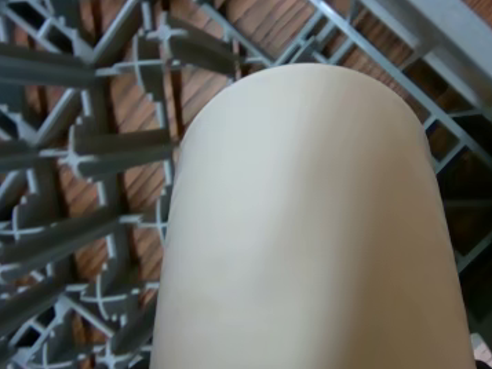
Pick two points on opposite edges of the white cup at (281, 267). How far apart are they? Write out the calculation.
True span ≈ 5.5 cm
Edge pixels: (163, 267), (455, 267)
Apparent span = 455 - 163 = 292 px
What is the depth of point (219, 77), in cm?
23.0
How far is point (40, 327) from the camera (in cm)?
25.4
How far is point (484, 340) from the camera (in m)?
0.175
